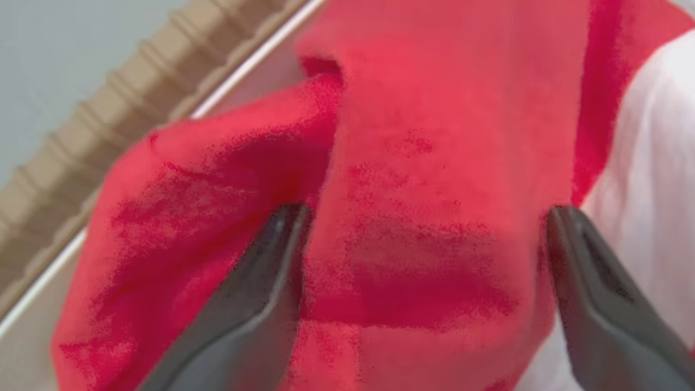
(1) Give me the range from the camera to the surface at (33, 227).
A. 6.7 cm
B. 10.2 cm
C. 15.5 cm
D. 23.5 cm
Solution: B
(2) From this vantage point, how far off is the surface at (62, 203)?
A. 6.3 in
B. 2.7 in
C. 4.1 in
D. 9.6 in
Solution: C
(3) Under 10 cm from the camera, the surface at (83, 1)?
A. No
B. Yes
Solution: A
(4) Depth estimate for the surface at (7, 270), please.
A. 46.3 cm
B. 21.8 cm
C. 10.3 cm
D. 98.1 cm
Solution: C
